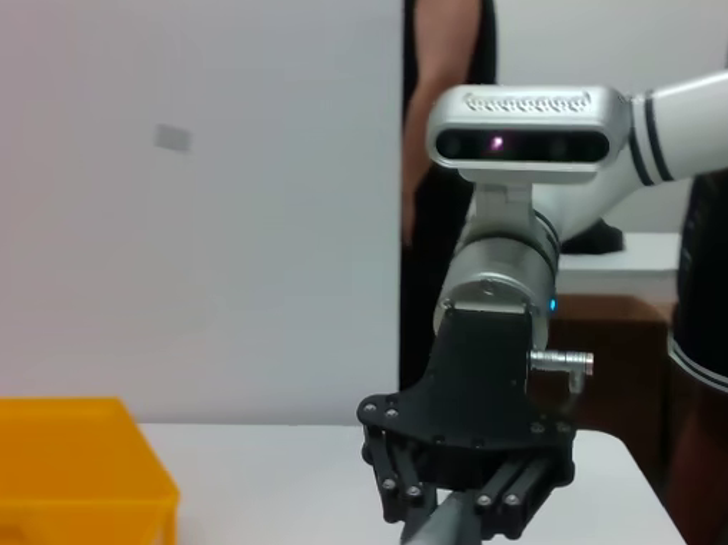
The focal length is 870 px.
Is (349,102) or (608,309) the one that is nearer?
(349,102)

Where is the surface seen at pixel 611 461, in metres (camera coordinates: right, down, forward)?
(0.212, 0.162, 0.748)

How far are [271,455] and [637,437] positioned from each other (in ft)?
6.456

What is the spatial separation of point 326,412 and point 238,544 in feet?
0.822

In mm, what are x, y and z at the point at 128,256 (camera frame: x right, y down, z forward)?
(-220, -15, 819)

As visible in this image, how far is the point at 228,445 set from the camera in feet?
2.560

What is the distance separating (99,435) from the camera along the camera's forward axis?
528 mm

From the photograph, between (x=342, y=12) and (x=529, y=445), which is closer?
(x=529, y=445)

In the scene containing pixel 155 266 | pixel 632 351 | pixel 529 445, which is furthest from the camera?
pixel 632 351

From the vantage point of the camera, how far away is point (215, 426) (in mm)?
832

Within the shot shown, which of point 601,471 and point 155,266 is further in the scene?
point 155,266

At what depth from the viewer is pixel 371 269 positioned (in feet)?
2.674

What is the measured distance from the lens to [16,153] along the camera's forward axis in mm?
806

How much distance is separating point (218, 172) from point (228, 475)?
274 mm

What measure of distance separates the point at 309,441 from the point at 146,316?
7.67 inches

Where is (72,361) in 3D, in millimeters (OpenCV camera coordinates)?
(-277, 84, 838)

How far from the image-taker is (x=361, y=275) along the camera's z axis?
32.13 inches

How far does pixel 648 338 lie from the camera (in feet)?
8.084

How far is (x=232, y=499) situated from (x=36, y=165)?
0.364 m

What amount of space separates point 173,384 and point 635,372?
6.237 feet

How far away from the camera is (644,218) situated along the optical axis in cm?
270.9

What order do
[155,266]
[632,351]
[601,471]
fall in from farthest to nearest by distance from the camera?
[632,351] → [155,266] → [601,471]

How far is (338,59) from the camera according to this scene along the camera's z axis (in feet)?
2.576
